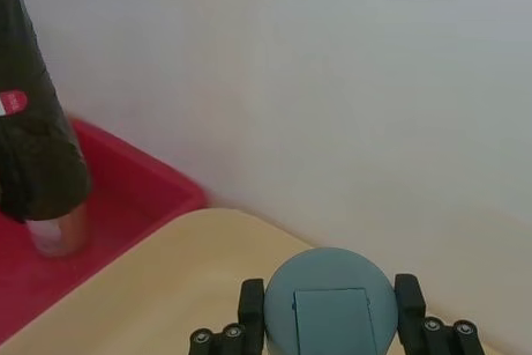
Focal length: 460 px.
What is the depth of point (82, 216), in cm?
39.0
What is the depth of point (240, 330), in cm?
14.9
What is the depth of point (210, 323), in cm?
37.3
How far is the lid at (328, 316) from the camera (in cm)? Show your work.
Actual size ≈ 4.7 cm
Edge pixels: (264, 319), (397, 314)
Size in the image = √((397 - 264)² + (319 - 314)²) = 133 px
Depth = focal length × actual size / size in the image = 460 × 4.7 / 133 = 16.3 cm
